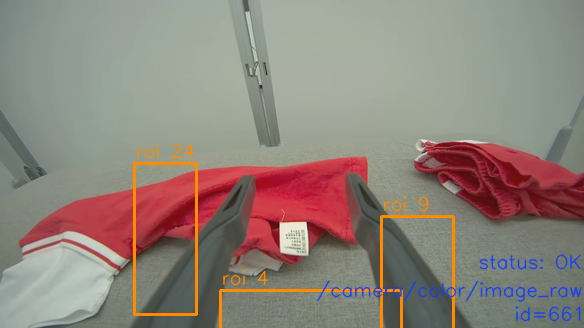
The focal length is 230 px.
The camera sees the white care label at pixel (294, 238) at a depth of 20 cm.
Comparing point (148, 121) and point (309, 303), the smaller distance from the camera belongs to point (309, 303).
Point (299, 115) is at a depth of 74 cm.
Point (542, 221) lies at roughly 23 cm from the camera.
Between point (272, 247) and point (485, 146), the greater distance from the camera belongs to point (485, 146).
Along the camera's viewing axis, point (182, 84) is 71 cm out.
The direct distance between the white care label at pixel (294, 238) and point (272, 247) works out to 2 cm.
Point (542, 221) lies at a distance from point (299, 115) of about 60 cm.
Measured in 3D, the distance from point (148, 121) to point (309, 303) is 83 cm.
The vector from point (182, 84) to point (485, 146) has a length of 76 cm.
